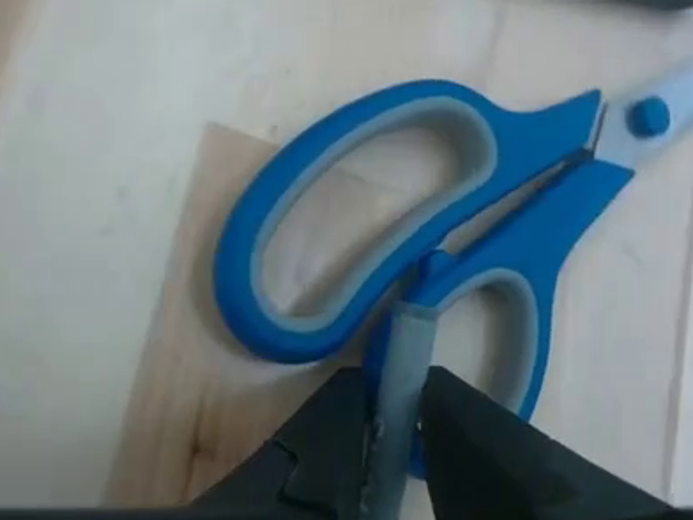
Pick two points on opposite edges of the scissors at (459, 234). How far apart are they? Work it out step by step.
Actual span ≈ 6.3 cm
Edge pixels: (312, 125), (552, 303)
Span in pixels = √((552 − 312)² + (303 − 125)²) = 299 px
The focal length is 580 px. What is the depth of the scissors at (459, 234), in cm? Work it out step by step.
Depth = focal length × actual span / span in pixels = 580 × 6.3 / 299 = 12.2 cm
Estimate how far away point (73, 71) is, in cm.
10.0
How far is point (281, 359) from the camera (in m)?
0.103
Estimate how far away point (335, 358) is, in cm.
11.3
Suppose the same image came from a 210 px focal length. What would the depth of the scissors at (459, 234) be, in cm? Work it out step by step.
Depth = focal length × actual span / span in pixels = 210 × 6.3 / 299 = 4.4 cm
